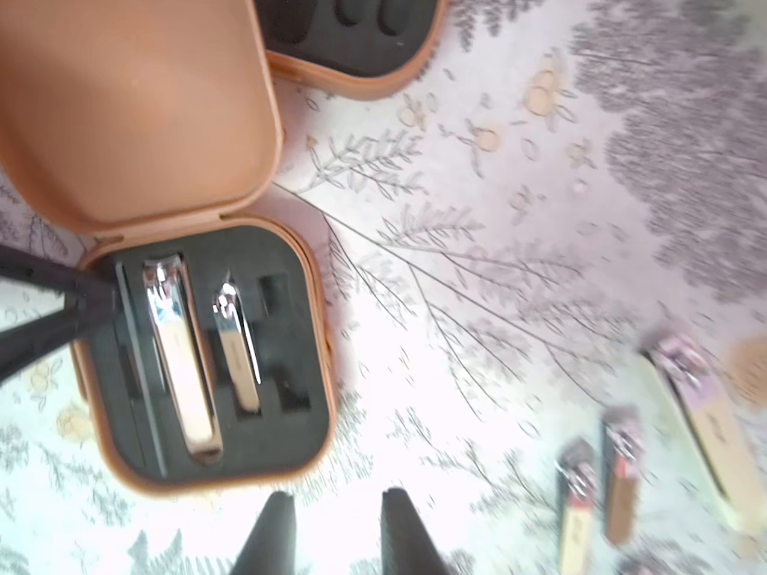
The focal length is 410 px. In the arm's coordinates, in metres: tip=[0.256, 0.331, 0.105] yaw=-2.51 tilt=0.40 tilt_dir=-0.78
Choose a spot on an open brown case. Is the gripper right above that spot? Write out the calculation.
Open brown case: pixel (296, 441)
Going straight down, the gripper lands at: (351, 394)
Error right in the picture ≈ -0.023 m
Error up in the picture ≈ -0.016 m
Picture right, in the arm's axes = (cos(yaw), sin(yaw)) = (cos(-2.51), sin(-2.51)) = (-0.807, -0.590)
Picture up, in the arm's axes = (-sin(yaw), cos(yaw)) = (0.590, -0.807)
Move = error right * picture right + error up * picture up = -0.023 * (-0.807, -0.590) + (-0.016) * (0.590, -0.807) = (0.009, 0.026) m
Goal = tip + move = (0.256, 0.331) + (0.009, 0.026) = (0.265, 0.357) m
Distance to move = sqrt(0.009^2 + 0.026^2) = 0.028 m
Lined up (within 0.02 m)? 0.028 >= 0.02, so no
